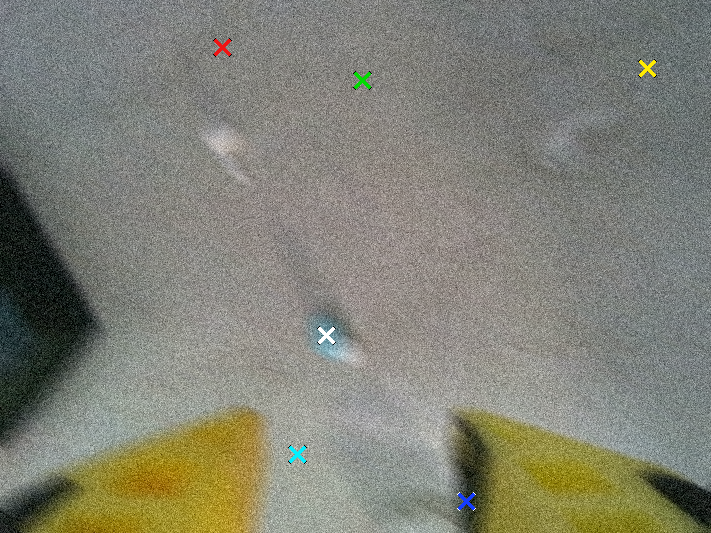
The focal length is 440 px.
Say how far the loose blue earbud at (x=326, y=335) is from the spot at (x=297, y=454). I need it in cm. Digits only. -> 8.0
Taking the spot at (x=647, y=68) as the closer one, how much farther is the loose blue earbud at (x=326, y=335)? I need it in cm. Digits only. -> 5.3
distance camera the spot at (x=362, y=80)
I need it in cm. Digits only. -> 21.0
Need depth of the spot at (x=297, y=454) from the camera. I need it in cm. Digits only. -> 24.6
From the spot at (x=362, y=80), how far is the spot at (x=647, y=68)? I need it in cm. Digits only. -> 11.7
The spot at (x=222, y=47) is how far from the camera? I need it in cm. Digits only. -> 24.3
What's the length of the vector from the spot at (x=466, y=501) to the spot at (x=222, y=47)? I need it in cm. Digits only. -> 25.0
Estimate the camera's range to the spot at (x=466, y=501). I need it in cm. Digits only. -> 8.7
